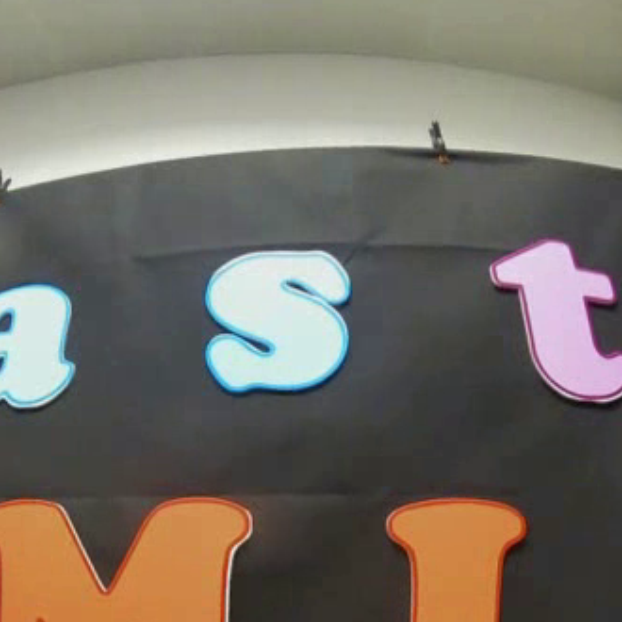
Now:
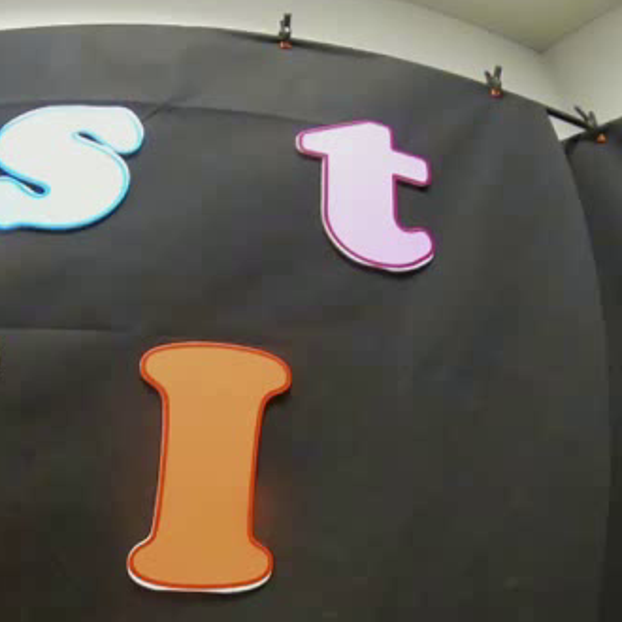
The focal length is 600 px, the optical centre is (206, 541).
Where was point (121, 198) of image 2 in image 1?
[344, 354]
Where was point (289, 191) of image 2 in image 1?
[493, 329]
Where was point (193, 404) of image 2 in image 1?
[438, 560]
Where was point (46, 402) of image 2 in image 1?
[300, 566]
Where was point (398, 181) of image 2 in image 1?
[590, 303]
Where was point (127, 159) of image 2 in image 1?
[340, 309]
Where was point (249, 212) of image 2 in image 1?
[462, 356]
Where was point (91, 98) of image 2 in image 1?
[288, 242]
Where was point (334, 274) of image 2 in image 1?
[549, 412]
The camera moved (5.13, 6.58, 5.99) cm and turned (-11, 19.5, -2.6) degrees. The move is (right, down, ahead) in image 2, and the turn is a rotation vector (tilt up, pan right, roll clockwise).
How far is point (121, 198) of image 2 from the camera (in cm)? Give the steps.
Match in image 1: (344, 354)
Lens distortion: too large to triangulate
Depth ≈ 60.3 cm
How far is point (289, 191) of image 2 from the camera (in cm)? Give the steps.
Match in image 1: (493, 329)
Lens distortion: too large to triangulate
Depth ≈ 62.6 cm
